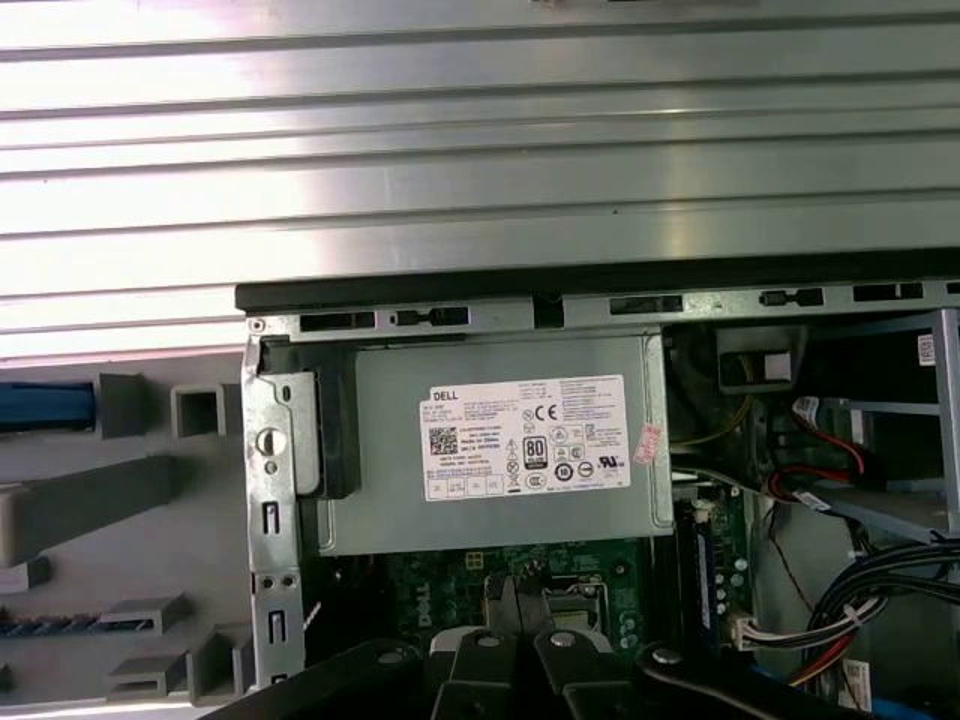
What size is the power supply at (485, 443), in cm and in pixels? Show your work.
Real span: about 11.2 cm
Edge pixels: (361, 451), (660, 433)
Span in pixels = sqrt((660 - 361)^2 + (451 - 433)^2) = 300 px
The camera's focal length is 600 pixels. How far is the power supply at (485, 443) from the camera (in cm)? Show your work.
Depth = focal length * real span / span in pixels = 600 * 11.2 / 300 = 22.4 cm
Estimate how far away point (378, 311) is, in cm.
21.4
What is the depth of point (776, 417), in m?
0.33
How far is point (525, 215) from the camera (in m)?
0.39
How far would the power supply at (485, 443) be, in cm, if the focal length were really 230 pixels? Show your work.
Depth = focal length * real span / span in pixels = 230 * 11.2 / 300 = 8.6 cm
